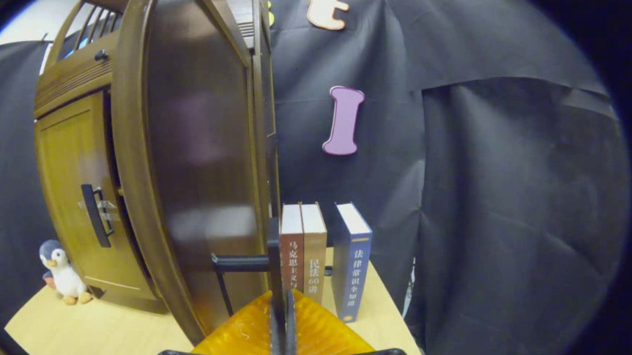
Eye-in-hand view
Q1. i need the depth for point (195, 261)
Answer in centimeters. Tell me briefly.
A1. 11.4 centimeters or so.

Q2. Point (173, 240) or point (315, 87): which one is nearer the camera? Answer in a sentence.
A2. That's point (173, 240).

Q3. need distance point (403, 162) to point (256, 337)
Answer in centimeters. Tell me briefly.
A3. Just about 97.7 centimeters.

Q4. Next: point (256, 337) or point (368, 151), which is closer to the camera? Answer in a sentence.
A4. Point (256, 337) is in front.

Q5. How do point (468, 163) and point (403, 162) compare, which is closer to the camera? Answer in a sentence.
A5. Pretty sure it's point (468, 163).

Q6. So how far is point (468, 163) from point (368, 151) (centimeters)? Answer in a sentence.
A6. They're about 40.7 centimeters apart.

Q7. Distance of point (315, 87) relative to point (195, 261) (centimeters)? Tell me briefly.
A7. About 87.3 centimeters.

